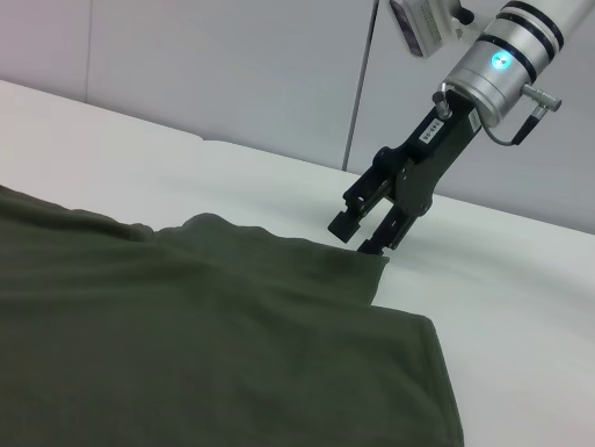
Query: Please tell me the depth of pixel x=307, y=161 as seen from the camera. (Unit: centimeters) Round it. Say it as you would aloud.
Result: Eighty-six centimetres
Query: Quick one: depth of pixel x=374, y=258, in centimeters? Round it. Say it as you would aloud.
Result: Fifty-seven centimetres
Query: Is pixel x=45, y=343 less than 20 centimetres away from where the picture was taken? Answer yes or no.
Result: No
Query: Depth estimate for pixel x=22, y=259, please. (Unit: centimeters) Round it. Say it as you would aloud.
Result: Forty-nine centimetres
